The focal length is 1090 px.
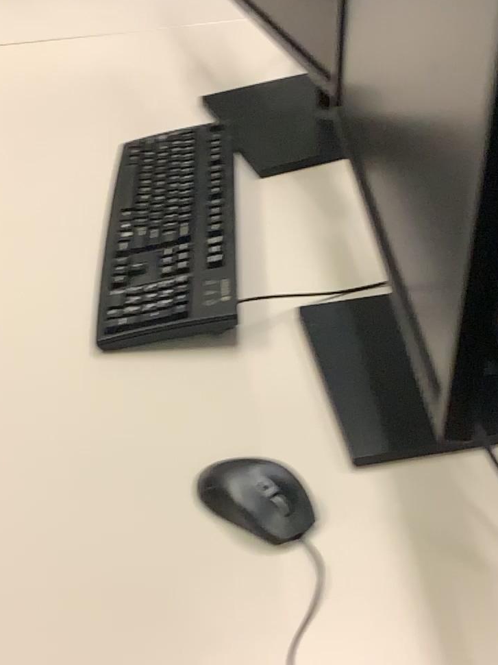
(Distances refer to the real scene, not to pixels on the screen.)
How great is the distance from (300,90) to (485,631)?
3.11 feet

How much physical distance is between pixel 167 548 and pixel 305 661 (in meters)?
0.17

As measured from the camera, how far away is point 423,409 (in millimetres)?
849

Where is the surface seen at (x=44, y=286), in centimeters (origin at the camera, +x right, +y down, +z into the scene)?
(-24, -5, 129)

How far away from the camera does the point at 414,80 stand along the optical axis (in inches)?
29.8

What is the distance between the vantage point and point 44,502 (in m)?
1.00

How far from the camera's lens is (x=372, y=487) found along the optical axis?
99 centimetres

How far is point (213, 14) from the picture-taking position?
1956 mm

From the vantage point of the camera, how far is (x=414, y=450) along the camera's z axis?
2.92ft

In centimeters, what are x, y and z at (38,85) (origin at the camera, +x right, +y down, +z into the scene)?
(-34, -39, 175)

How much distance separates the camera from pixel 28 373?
116 centimetres

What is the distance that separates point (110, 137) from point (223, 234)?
40cm

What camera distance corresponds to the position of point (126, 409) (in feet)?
3.63

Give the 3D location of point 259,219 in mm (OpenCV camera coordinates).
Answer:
(13, -143, 1384)

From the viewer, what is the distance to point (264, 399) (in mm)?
1107
